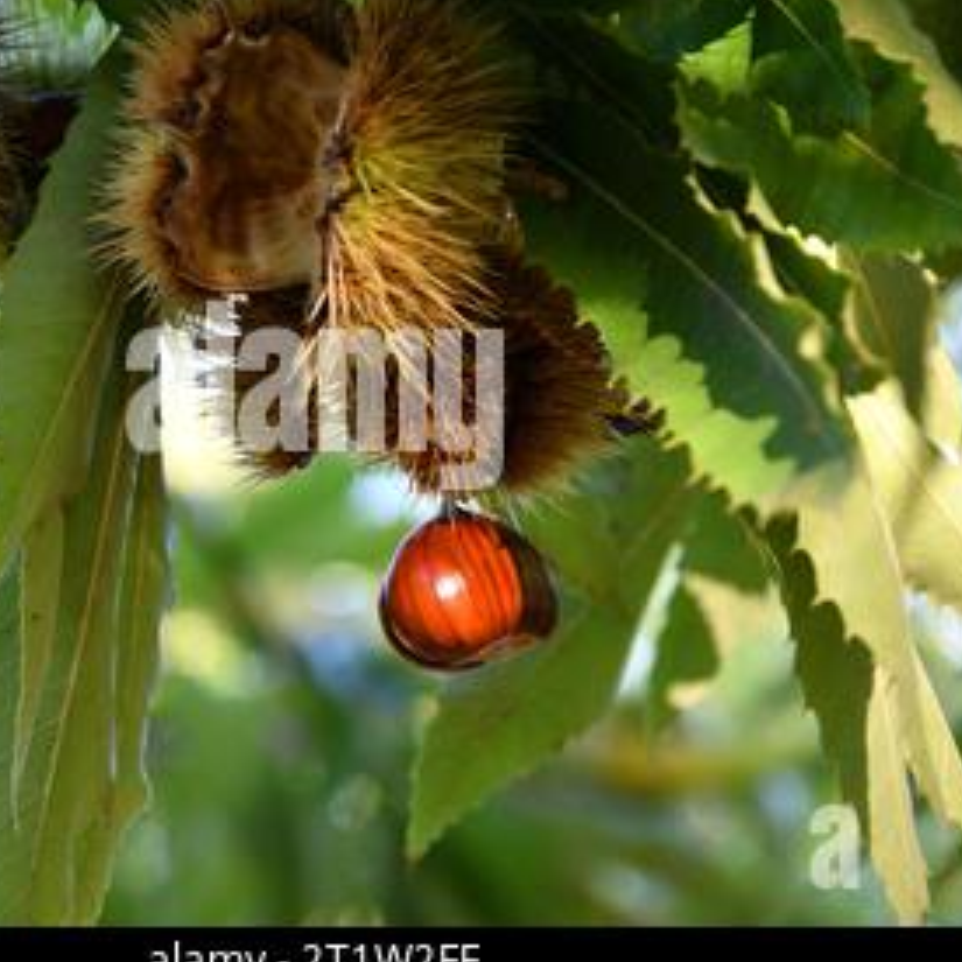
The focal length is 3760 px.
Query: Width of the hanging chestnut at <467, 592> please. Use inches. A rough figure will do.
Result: 1
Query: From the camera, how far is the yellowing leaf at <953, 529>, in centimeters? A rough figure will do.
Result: 62
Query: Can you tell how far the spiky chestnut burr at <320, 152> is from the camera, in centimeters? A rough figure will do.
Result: 59
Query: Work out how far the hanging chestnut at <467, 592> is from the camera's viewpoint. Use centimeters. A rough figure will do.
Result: 65
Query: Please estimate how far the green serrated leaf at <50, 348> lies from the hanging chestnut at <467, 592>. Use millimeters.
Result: 87
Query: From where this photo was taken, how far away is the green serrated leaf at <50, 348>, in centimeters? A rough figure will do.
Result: 62
